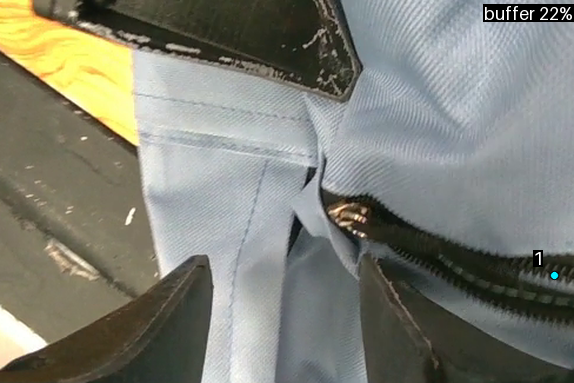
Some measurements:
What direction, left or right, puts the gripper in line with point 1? right
